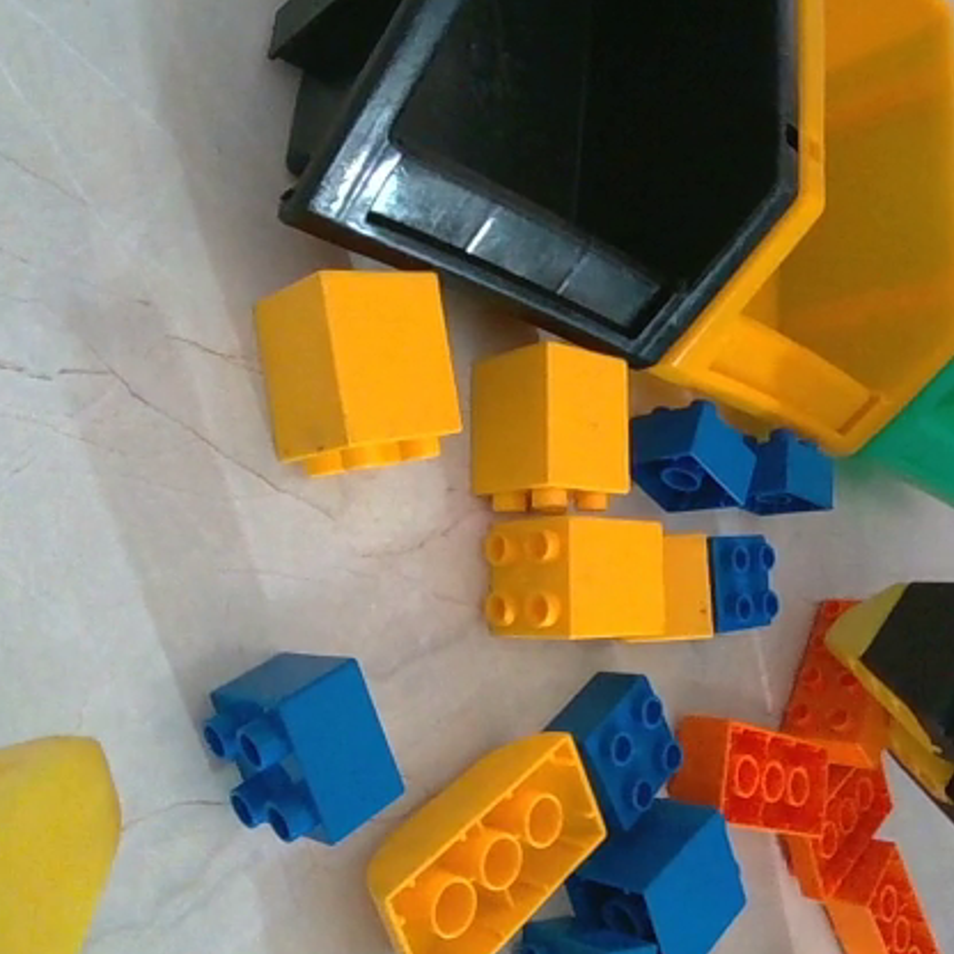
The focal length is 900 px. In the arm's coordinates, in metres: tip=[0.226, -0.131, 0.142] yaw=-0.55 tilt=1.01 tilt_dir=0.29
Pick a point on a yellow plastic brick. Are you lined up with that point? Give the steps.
Yellow plastic brick: at (485, 851)
Where the gripper would land if lowered vertically: (100, 720)
Error right in the picture ~ 0.081 m
Error up in the picture ~ -0.033 m
Picture right, in the arm's axes = (cos(yaw), sin(yaw)) = (cos(-0.55), sin(-0.55)) = (0.853, -0.523)
Picture up, in the arm's axes = (-sin(yaw), cos(yaw)) = (0.523, 0.853)
Move = error right * picture right + error up * picture up = 0.081 * (0.853, -0.523) + (-0.033) * (0.523, 0.853) = (0.052, -0.071) m
Target = tip + move = (0.226, -0.131) + (0.052, -0.071) = (0.278, -0.202) m
Distance to move = sqrt(0.052**2 + (-0.071)**2) = 0.088 m
Lined up (within 0.02 m)? 0.088 >= 0.02, so no
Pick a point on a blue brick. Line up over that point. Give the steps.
Blue brick: at (296, 723)
Where the gripper would land if lowered vertically: (100, 720)
Error right in the picture ~ 0.025 m
Error up in the picture ~ 0.000 m
Picture right, in the arm's axes = (cos(yaw), sin(yaw)) = (cos(-0.55), sin(-0.55)) = (0.853, -0.523)
Picture up, in the arm's axes = (-sin(yaw), cos(yaw)) = (0.523, 0.853)
Move = error right * picture right + error up * picture up = 0.025 * (0.853, -0.523) + 0.000 * (0.523, 0.853) = (0.021, -0.013) m
Target = tip + move = (0.226, -0.131) + (0.021, -0.013) = (0.247, -0.144) m
Distance to move = sqrt(0.021**2 + (-0.013)**2) = 0.025 m
Lined up before the move (within 0.02 m)? 0.025 >= 0.02, so no
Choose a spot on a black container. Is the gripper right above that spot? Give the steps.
Black container: at (546, 115)
Where the gripper would land if lowered vertically: (100, 720)
Error right in the picture ~ 0.115 m
Error up in the picture ~ 0.180 m
Picture right, in the arm's axes = (cos(yaw), sin(yaw)) = (cos(-0.55), sin(-0.55)) = (0.853, -0.523)
Picture up, in the arm's axes = (-sin(yaw), cos(yaw)) = (0.523, 0.853)
Move = error right * picture right + error up * picture up = 0.115 * (0.853, -0.523) + 0.180 * (0.523, 0.853) = (0.192, 0.093) m
Target = tip + move = (0.226, -0.131) + (0.192, 0.093) = (0.418, -0.038) m
Distance to move = sqrt(0.192**2 + 0.093**2) = 0.213 m
Lined up (within 0.02 m)? 0.213 >= 0.02, so no
